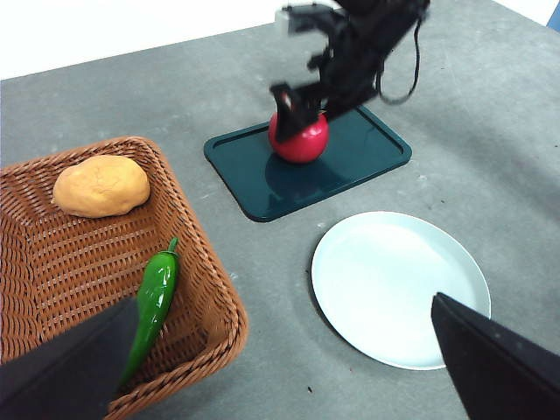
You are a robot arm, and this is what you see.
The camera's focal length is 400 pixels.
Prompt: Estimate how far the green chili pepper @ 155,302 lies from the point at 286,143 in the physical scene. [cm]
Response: 25.5

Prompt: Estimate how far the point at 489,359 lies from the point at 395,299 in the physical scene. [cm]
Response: 34.4

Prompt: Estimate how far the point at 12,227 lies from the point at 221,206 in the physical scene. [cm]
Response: 22.1

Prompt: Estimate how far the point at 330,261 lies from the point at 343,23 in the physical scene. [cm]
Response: 25.1

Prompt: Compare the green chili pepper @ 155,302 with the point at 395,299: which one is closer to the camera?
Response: green chili pepper @ 155,302

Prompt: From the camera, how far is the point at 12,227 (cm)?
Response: 42.2

